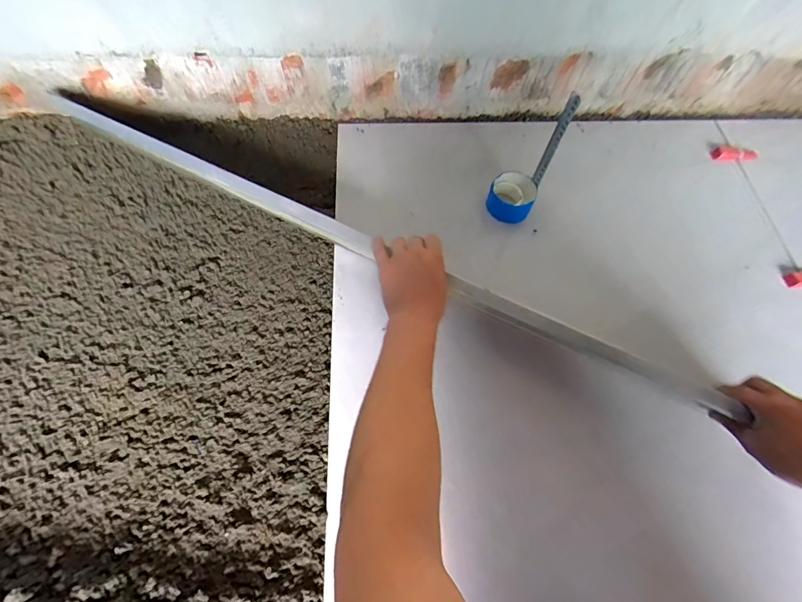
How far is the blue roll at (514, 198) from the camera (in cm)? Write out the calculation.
Edges: (511, 171), (511, 224)
Real size ≈ 8.8 cm
Size in pixels = 224 − 171 = 53 px
Focal length ≈ 390 px
Depth = focal length × real size / size in pixels = 390 × 8.8 / 53 = 64.8 cm
